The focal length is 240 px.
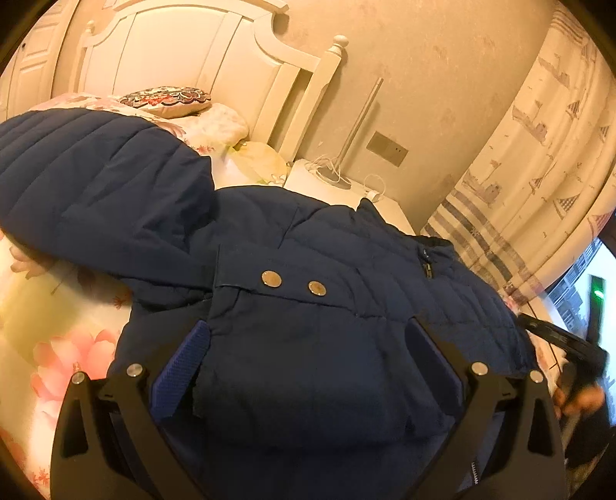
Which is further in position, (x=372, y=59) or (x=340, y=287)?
(x=372, y=59)

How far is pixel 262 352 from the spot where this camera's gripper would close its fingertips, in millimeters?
34

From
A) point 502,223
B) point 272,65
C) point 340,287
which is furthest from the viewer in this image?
point 272,65

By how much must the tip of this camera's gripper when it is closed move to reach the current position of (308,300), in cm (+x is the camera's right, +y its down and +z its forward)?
(0.1, -0.6, 1.1)

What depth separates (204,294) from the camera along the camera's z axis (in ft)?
0.423

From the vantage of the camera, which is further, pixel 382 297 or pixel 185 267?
pixel 382 297

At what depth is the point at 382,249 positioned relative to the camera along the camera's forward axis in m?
0.263

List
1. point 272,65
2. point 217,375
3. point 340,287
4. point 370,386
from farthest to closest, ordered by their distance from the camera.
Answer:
point 272,65 → point 340,287 → point 370,386 → point 217,375

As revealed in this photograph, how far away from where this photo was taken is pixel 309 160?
93.8cm

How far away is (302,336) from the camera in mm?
124

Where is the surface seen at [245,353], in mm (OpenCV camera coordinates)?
(-30, 49, 106)

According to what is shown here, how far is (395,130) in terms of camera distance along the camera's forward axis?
833 mm

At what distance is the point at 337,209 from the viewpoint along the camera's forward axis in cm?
28.6

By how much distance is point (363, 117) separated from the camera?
78.8 cm

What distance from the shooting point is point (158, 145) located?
153 millimetres

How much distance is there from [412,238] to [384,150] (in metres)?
0.716

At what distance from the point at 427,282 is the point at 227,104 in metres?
0.934

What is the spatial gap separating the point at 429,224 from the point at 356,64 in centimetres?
68.1

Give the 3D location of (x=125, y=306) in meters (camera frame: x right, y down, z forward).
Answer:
(-0.120, 0.036, 0.121)

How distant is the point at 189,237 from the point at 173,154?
0.250 ft

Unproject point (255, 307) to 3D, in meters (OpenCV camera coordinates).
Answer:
(-0.028, 0.030, 0.125)

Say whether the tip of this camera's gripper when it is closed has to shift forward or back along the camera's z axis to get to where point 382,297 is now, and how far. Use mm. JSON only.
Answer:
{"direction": "forward", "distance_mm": 47}

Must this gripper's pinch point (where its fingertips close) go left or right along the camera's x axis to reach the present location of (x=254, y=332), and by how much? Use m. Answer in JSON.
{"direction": "left", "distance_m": 0.027}

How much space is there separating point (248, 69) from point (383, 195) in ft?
2.546

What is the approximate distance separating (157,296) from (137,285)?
14 millimetres

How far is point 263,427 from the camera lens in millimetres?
83

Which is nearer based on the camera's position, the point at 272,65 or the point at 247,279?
the point at 247,279
